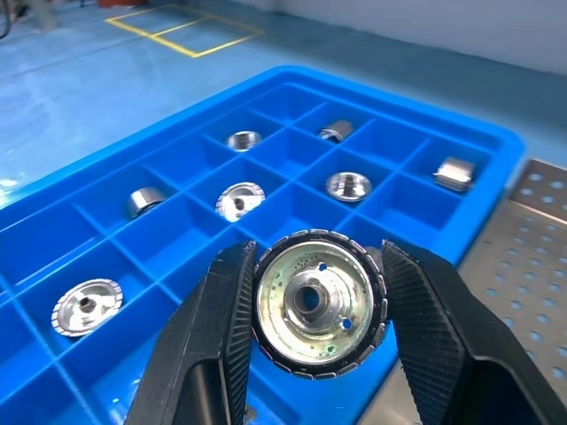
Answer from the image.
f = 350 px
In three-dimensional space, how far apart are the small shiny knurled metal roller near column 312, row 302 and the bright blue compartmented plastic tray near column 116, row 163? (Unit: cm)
21.0 centimeters
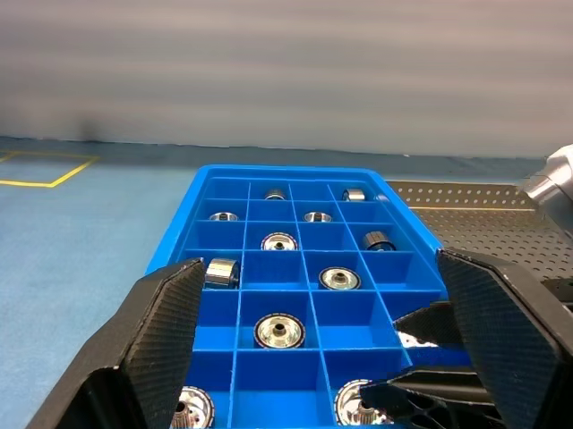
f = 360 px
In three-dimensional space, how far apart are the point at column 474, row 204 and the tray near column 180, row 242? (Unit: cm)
44.7 centimeters
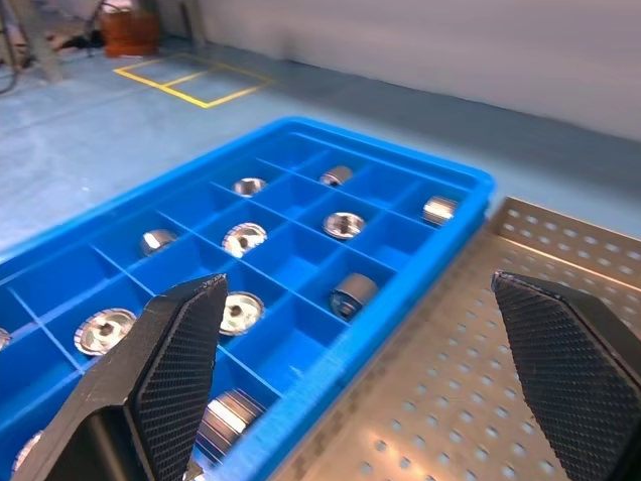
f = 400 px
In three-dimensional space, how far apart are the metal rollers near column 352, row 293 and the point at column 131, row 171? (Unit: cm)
34.0 centimeters
